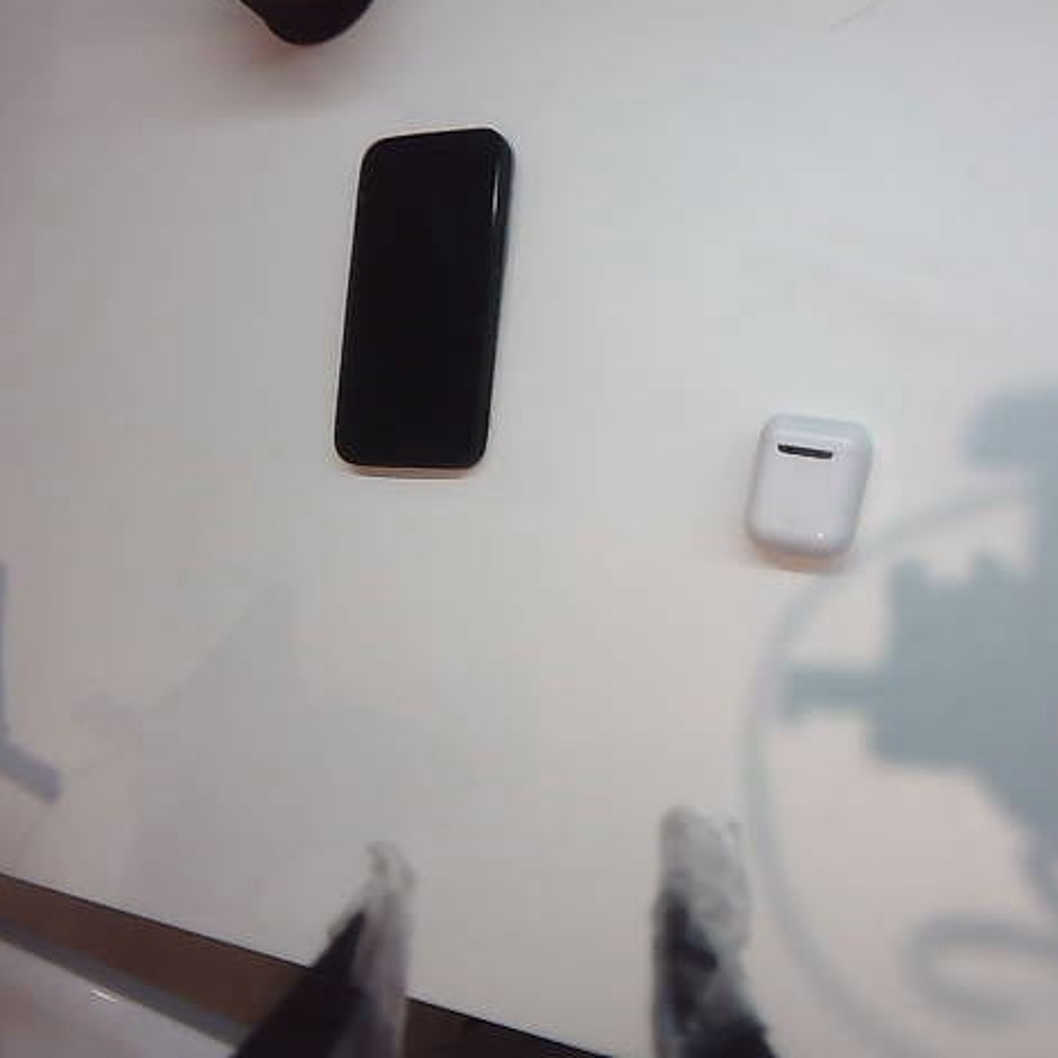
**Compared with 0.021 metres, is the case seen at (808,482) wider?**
Yes

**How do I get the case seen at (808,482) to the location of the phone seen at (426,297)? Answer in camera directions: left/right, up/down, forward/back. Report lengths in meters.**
Left: 0.167 metres, then up: 0.091 metres, then forward: 0.090 metres

